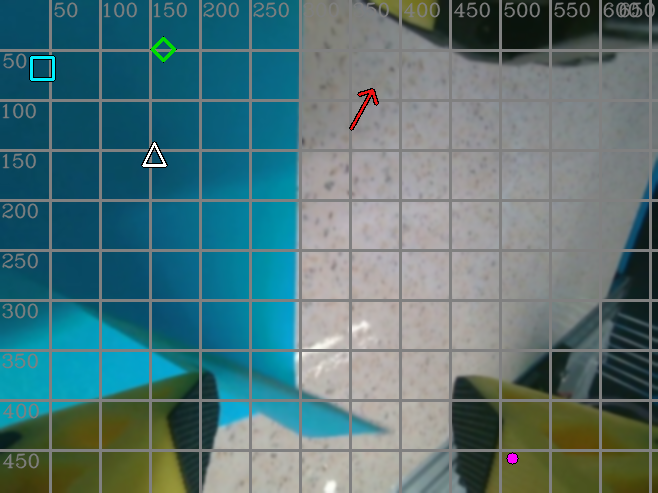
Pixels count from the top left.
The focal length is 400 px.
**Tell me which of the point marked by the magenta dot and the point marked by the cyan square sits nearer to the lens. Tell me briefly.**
Looks like the point marked by the magenta dot.

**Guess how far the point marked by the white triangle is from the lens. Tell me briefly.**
Roughly 4 inches from the viewpoint.

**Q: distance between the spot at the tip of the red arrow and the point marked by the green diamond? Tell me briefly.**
Estimated: 3 inches.

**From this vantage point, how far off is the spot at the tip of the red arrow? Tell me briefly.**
That's 6 inches.

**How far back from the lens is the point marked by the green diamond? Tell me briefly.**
The camera is 4 inches from the point marked by the green diamond.

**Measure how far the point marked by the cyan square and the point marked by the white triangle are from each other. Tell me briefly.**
Approximately 1 inch.

